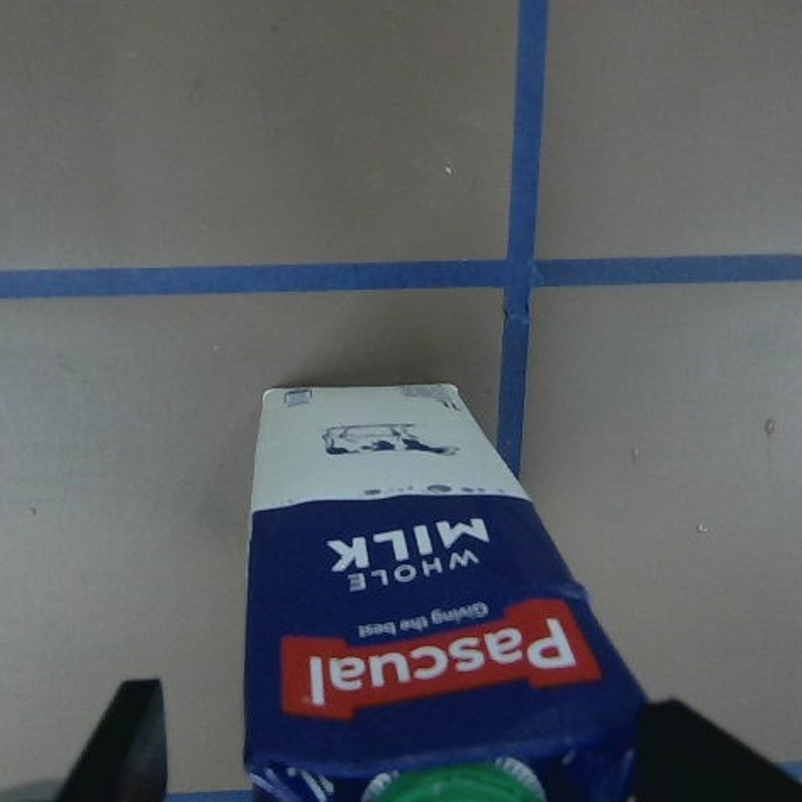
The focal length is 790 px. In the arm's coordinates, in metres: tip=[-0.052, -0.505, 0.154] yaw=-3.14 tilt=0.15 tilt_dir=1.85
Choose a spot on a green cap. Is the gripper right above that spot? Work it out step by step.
Green cap: pixel (502, 787)
Where the gripper would land: (397, 690)
Offset right in the picture: about 0.014 m
Offset up in the picture: about 0.002 m
Picture right, in the arm's axes = (cos(yaw), sin(yaw)) = (cos(-3.14), sin(-3.14)) = (-1.000, -0.002)
Picture up, in the arm's axes = (-sin(yaw), cos(yaw)) = (0.002, -1.000)
Move = offset right * picture right + offset up * picture up = 0.014 * (-1.000, -0.002) + 0.002 * (0.002, -1.000) = (-0.014, -0.002) m
New position = tip + move = (-0.052, -0.505) + (-0.014, -0.002) = (-0.066, -0.507) m
Distance to move = sqrt((-0.014)^2 + (-0.002)^2) = 0.014 m
Lined up (within 0.02 m)? 0.014 < 0.02, so yes
